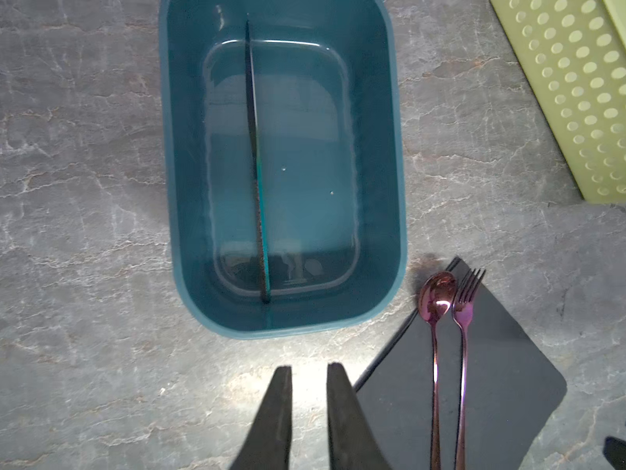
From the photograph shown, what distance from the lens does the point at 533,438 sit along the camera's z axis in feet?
0.99

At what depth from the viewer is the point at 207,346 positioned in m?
0.23

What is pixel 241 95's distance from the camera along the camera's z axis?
0.766 ft

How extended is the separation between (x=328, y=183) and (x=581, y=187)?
11.65 inches

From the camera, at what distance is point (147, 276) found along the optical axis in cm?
22.4

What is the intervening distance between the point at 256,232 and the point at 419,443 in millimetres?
258

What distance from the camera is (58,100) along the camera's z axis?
21.0cm

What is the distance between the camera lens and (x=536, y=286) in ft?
1.00

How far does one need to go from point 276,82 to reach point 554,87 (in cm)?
28.7

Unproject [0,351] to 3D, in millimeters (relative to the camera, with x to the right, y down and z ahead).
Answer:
(-249, 86, 203)

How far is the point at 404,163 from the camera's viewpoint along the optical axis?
0.891 feet

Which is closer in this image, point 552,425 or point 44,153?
point 44,153

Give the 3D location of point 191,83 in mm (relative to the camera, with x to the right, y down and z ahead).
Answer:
(-97, -113, 205)

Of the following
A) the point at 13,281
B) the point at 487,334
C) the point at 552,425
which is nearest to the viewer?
the point at 13,281

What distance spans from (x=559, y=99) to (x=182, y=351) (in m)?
0.44

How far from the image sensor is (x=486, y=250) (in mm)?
292

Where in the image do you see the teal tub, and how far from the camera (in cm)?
(392, 163), 20.3 cm
